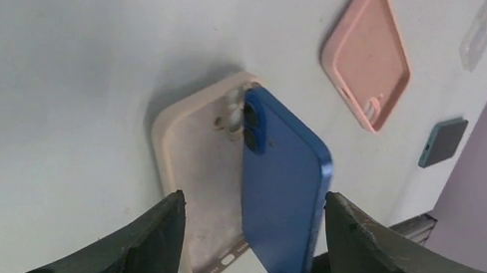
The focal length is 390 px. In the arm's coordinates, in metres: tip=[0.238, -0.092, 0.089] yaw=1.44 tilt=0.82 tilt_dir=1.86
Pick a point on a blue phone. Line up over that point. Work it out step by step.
Blue phone: at (286, 158)
Going straight down, the gripper lands at: (142, 128)
Gap right in the image ≈ 0.045 m
Gap up in the image ≈ -0.013 m
Image right, in the arm's axes = (cos(yaw), sin(yaw)) = (cos(1.44), sin(1.44)) = (0.130, 0.991)
Image up, in the arm's axes = (-sin(yaw), cos(yaw)) = (-0.991, 0.130)
Move = gap right × image right + gap up × image up = 0.045 × (0.130, 0.991) + (-0.013) × (-0.991, 0.130) = (0.019, 0.043) m
Goal = tip + move = (0.238, -0.092) + (0.019, 0.043) = (0.257, -0.049) m
Length of the move = √(0.019² + 0.043²) = 0.047 m
Lined up before moving (within 0.02 m)? 0.047 ≥ 0.02, so no
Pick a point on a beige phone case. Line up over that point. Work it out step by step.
Beige phone case: at (198, 132)
Going straight down, the gripper lands at: (142, 128)
Gap right in the image ≈ 0.033 m
Gap up in the image ≈ -0.016 m
Image right, in the arm's axes = (cos(yaw), sin(yaw)) = (cos(1.44), sin(1.44)) = (0.130, 0.991)
Image up, in the arm's axes = (-sin(yaw), cos(yaw)) = (-0.991, 0.130)
Move = gap right × image right + gap up × image up = 0.033 × (0.130, 0.991) + (-0.016) × (-0.991, 0.130) = (0.020, 0.031) m
Goal = tip + move = (0.238, -0.092) + (0.020, 0.031) = (0.258, -0.061) m
Length of the move = √(0.020² + 0.031²) = 0.037 m
Lined up before moving (within 0.02 m)? 0.037 ≥ 0.02, so no
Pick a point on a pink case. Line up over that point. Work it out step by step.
Pink case: at (364, 57)
Going straight down, the gripper lands at: (142, 128)
Gap right in the image ≈ 0.203 m
Gap up in the image ≈ -0.013 m (measured parallel to the ground, though from here the point appears above the landing spot)
Image right, in the arm's axes = (cos(yaw), sin(yaw)) = (cos(1.44), sin(1.44)) = (0.130, 0.991)
Image up, in the arm's axes = (-sin(yaw), cos(yaw)) = (-0.991, 0.130)
Move = gap right × image right + gap up × image up = 0.203 × (0.130, 0.991) + (-0.013) × (-0.991, 0.130) = (0.039, 0.199) m
Goal = tip + move = (0.238, -0.092) + (0.039, 0.199) = (0.277, 0.107) m
Length of the move = √(0.039² + 0.199²) = 0.203 m
Lined up before moving (within 0.02 m)? 0.203 ≥ 0.02, so no
